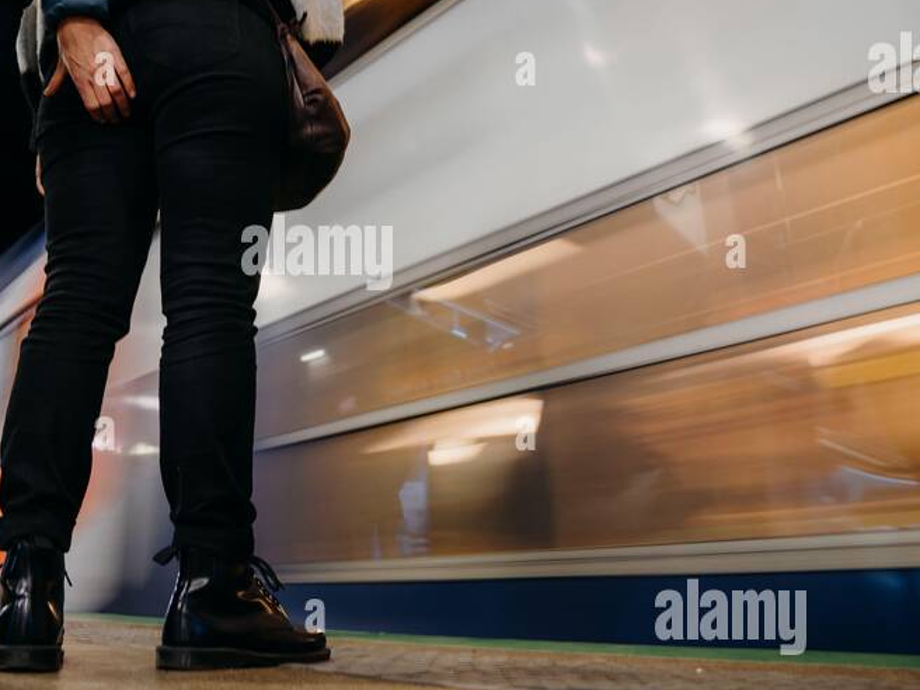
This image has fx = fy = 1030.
> i need the depth for the black leather boot at (230, 616)
~1.58 metres
> Give the depth of the surface at (306, 23) relative to the camera.
~1.84 metres
> How far away from the viewer does the brown leather handbag at (300, 73) sit?
~1.77 metres
> In this picture, how far from the camera is the woman with blonde hair at (171, 176)?
~1.67 metres
> Compute the depth of the surface at (877, 195) in camera coordinates.
~2.10 metres
> Distance from the woman with blonde hair at (171, 176) to the black leather boot at (230, 616)?
~0.70 metres
> Depth of the black pants at (202, 271) from the viewer?
~1.65 metres
